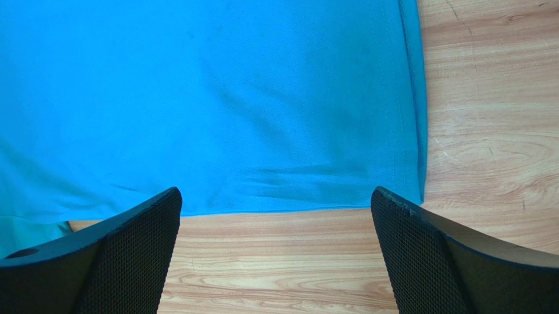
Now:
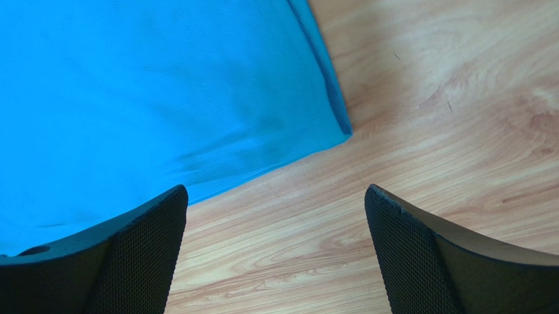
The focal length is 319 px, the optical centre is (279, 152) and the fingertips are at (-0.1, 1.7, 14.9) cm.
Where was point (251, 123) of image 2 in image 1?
[336, 162]
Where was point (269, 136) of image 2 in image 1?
[352, 179]
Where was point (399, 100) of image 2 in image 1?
[480, 187]
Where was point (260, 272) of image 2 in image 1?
[300, 293]
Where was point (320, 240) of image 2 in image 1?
[366, 282]
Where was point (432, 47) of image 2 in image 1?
[524, 153]
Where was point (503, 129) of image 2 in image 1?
out of view
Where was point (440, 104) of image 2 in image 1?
[516, 200]
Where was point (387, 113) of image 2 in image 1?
[465, 194]
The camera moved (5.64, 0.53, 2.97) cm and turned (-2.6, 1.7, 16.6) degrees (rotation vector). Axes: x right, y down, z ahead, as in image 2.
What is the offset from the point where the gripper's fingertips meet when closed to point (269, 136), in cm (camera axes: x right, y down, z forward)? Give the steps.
Same point in image 1: (352, 179)
Lens distortion: small
Corrected for the turn = (352, 179) rotated by (2.6, -1.7, -16.6) degrees = (345, 144)
Parallax in x = 345 - 269 = 76 px
Pixels from centre = 345 - 279 = 66 px
Depth = (focal length * move right - pixels from centre * move ahead) / parallax = (319 * 5.64 - 66 * 2.97) / 76 = (1799.16 - 196.02) / 76 = 1603.14 / 76 = 21.1 cm
Right of the camera = (x - centre x) * depth / focal length = (269 - 279) * 21.1 / 319 = -0.7 cm
Down from the camera = (y - centre y) * depth / focal length = (136 - 152) * 21.1 / 319 = -1.1 cm
Offset = (right, down, depth) - fingertips = (-0.7, -1.1, 21.1) - (-0.1, 1.7, 14.9) = (-0.6, -2.8, 6.2) cm
Between the fingers? no
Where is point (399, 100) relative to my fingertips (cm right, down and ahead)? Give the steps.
Same point in image 1: (480, 187)
Lens distortion: small
Corrected for the turn = (480, 187) rotated by (2.6, -1.7, -16.6) degrees = (467, 116)
Parallax in x = 467 - 399 = 68 px
Pixels from centre = 467 - 279 = 188 px
Depth = (focal length * move right - pixels from centre * move ahead) / parallax = (319 * 5.64 - 188 * 2.97) / 68 = (1799.16 - 558.36) / 68 = 1240.8 / 68 = 18.2 cm
Right of the camera = (x - centre x) * depth / focal length = (399 - 279) * 18.2 / 319 = 6.8 cm
Down from the camera = (y - centre y) * depth / focal length = (100 - 152) * 18.2 / 319 = -3.0 cm
Offset = (right, down, depth) - fingertips = (6.8, -3.0, 18.2) - (-0.1, 1.7, 14.9) = (6.9, -4.7, 3.3) cm
Between the fingers? no
